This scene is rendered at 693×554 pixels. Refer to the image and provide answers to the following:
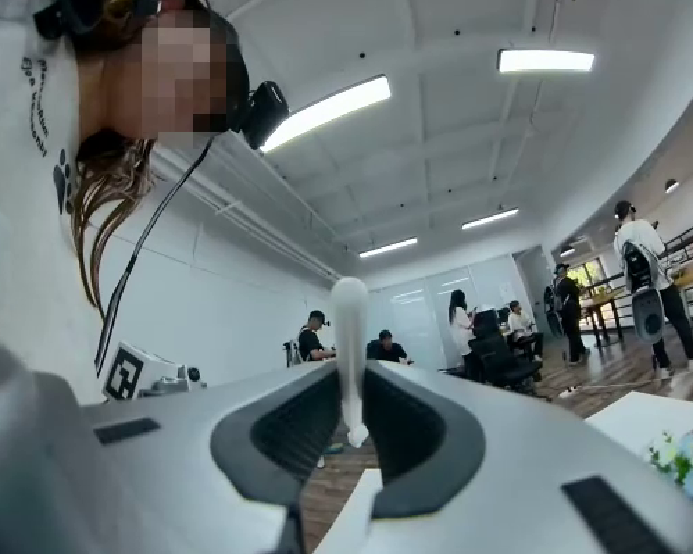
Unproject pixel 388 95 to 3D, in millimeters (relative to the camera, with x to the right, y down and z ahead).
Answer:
(332, -1431, 1288)

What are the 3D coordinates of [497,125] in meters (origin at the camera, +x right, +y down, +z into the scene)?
(2.475, -2.399, 2.427)

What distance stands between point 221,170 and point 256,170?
1.675 ft

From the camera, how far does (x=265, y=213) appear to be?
3375mm

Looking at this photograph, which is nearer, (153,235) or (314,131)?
(153,235)

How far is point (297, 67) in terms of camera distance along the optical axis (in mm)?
1549

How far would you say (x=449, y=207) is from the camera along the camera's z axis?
416.3 cm

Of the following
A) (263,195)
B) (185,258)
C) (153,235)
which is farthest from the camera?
(263,195)

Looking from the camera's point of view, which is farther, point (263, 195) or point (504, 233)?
point (504, 233)

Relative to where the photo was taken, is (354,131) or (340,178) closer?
(354,131)

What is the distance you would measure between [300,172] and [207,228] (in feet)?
5.561

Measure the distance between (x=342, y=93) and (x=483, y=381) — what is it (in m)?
3.622

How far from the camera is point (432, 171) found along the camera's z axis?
3.463 metres

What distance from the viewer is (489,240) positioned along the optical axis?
457.9 cm

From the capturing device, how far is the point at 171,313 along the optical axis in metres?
1.801

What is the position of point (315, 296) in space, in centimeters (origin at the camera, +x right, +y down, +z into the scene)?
(-68.9, 44.5, 471.3)

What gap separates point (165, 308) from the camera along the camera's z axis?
1.753 metres

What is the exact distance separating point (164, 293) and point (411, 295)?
4.708 metres

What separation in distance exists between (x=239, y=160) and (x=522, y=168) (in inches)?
214.30

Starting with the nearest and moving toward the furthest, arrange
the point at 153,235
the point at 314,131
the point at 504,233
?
the point at 153,235, the point at 314,131, the point at 504,233

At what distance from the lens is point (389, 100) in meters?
2.125

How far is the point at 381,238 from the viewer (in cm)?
529.7

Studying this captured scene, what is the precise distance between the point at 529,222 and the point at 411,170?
12.163 ft
